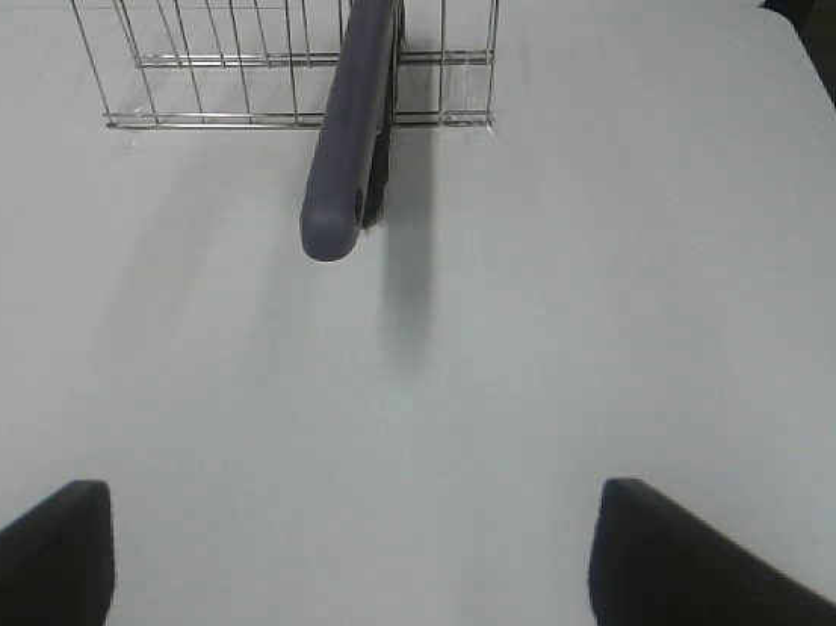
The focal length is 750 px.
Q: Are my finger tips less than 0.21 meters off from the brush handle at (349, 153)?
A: No.
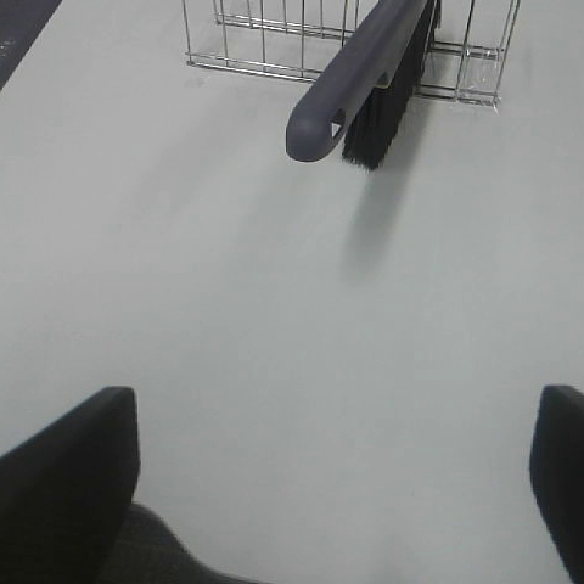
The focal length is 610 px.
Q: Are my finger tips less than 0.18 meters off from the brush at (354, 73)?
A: No.
